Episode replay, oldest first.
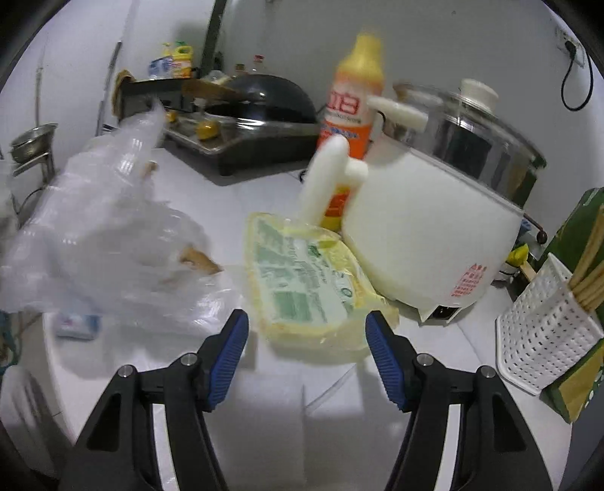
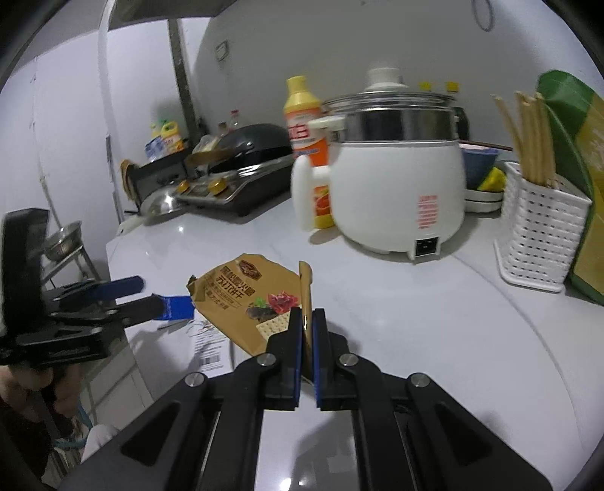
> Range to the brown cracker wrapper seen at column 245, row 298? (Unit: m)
0.148 m
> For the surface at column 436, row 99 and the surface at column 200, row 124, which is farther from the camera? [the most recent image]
The surface at column 200, row 124
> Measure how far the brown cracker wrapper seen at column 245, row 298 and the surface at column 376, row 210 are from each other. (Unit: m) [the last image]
0.159 m
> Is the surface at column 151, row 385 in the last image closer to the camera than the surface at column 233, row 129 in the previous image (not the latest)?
Yes
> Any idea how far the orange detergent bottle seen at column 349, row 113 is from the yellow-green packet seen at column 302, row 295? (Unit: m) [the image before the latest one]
0.175 m
